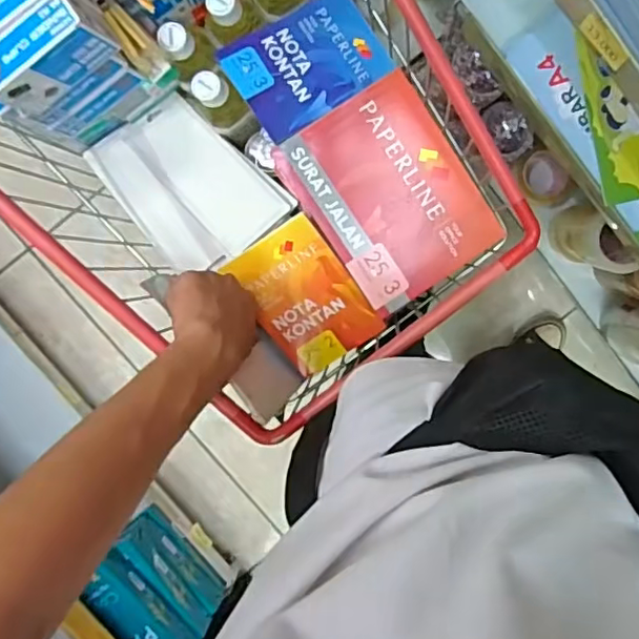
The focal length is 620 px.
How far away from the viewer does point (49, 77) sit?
0.543 metres

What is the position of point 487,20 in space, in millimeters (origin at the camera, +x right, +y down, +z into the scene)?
(225, -401, 772)

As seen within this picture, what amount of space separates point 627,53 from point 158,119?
19.60 inches

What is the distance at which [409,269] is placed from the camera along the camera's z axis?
2.091 feet

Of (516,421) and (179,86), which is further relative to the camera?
(179,86)

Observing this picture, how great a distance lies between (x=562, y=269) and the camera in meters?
1.154

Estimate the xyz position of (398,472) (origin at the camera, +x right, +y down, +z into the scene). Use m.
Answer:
(0.050, 0.090, 0.379)

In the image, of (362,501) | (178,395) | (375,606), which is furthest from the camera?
(178,395)

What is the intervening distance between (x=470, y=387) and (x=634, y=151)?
1.659 feet

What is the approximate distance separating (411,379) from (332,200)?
0.805ft

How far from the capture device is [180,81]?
0.693 m

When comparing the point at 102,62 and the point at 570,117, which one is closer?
the point at 102,62

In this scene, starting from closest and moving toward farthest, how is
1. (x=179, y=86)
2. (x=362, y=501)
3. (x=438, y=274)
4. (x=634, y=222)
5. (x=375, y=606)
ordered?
(x=375, y=606) → (x=362, y=501) → (x=438, y=274) → (x=179, y=86) → (x=634, y=222)

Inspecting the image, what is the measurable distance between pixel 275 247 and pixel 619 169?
0.467m

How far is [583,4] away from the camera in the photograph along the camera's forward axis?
1.600 feet

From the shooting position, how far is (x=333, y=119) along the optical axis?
0.629m

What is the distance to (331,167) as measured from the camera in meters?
0.636

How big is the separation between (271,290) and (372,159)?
0.173 m

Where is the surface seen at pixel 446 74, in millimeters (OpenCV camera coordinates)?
(103, -199, 475)

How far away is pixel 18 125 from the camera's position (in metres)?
0.633

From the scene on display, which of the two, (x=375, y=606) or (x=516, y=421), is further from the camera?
(x=516, y=421)

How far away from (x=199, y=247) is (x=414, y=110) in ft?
0.902

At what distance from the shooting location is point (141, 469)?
410 mm
